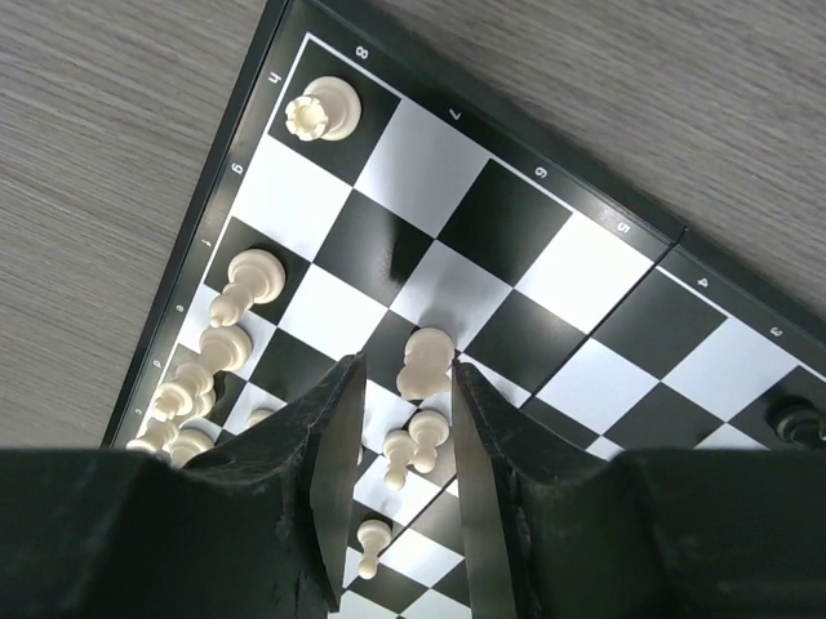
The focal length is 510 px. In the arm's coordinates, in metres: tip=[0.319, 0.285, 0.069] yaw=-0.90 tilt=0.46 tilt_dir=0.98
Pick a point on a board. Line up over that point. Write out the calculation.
Board: pixel (587, 277)
Going straight down, the gripper lands at: (422, 317)
Gap right in the image ≈ 0.056 m
Gap up in the image ≈ 0.018 m
Image right, in the arm's axes = (cos(yaw), sin(yaw)) = (cos(-0.90), sin(-0.90)) = (0.622, -0.783)
Image up, in the arm's axes = (-sin(yaw), cos(yaw)) = (0.783, 0.622)
Move = gap right × image right + gap up × image up = 0.056 × (0.622, -0.783) + 0.018 × (0.783, 0.622) = (0.049, -0.033) m
Goal = tip + move = (0.319, 0.285) + (0.049, -0.033) = (0.368, 0.252) m
Length of the move = √(0.049² + (-0.033)²) = 0.059 m
Already lined up (within 0.02 m)? 0.059 ≥ 0.02, so no
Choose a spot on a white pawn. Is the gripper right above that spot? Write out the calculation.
White pawn: pixel (426, 361)
Going straight down, the gripper lands at: (422, 317)
Gap right in the image ≈ 0.004 m
Gap up in the image ≈ -0.010 m
Image right, in the arm's axes = (cos(yaw), sin(yaw)) = (cos(-0.90), sin(-0.90)) = (0.622, -0.783)
Image up, in the arm's axes = (-sin(yaw), cos(yaw)) = (0.783, 0.622)
Move = gap right × image right + gap up × image up = 0.004 × (0.622, -0.783) + (-0.010) × (0.783, 0.622) = (-0.005, -0.009) m
Goal = tip + move = (0.319, 0.285) + (-0.005, -0.009) = (0.314, 0.276) m
Length of the move = √((-0.005)² + (-0.009)²) = 0.010 m
Lined up (within 0.02 m)? 0.010 < 0.02, so yes
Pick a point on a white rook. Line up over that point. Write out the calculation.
White rook: pixel (323, 112)
Going straight down, the gripper lands at: (422, 317)
Gap right in the image ≈ -0.021 m
Gap up in the image ≈ 0.070 m
Image right, in the arm's axes = (cos(yaw), sin(yaw)) = (cos(-0.90), sin(-0.90)) = (0.622, -0.783)
Image up, in the arm's axes = (-sin(yaw), cos(yaw)) = (0.783, 0.622)
Move = gap right × image right + gap up × image up = -0.021 × (0.622, -0.783) + 0.070 × (0.783, 0.622) = (0.042, 0.060) m
Goal = tip + move = (0.319, 0.285) + (0.042, 0.060) = (0.361, 0.345) m
Length of the move = √(0.042² + 0.060²) = 0.073 m
Already lined up (within 0.02 m)? 0.073 ≥ 0.02, so no
